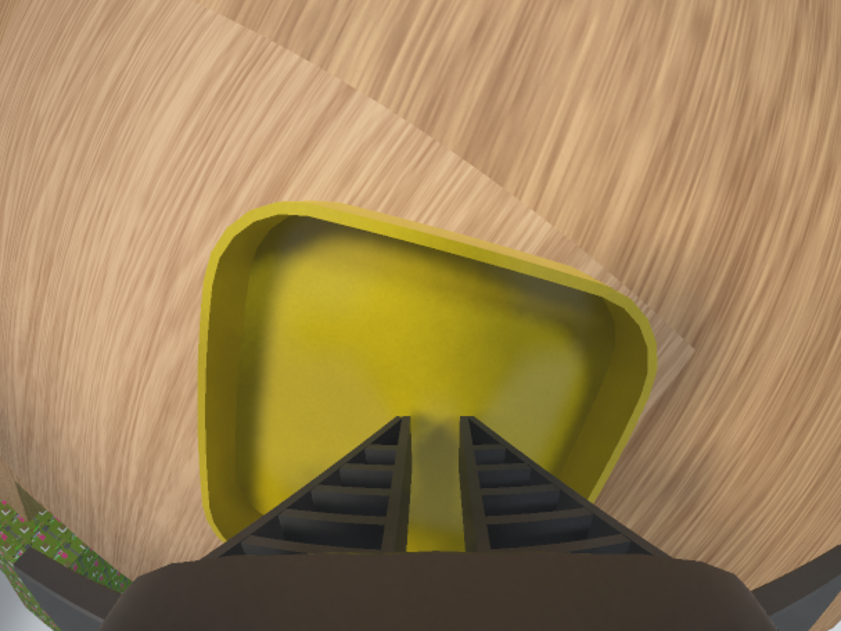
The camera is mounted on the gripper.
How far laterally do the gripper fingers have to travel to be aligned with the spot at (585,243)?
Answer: Roughly 3.6 cm right for the spot at (585,243).
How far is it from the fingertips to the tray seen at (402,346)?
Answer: 2.5 cm from the fingertips.
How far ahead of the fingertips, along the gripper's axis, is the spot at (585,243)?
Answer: Around 0.9 cm to go.
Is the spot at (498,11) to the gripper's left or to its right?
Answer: Looks like right.
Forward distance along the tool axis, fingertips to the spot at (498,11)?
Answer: 0.8 cm in the pointing direction.
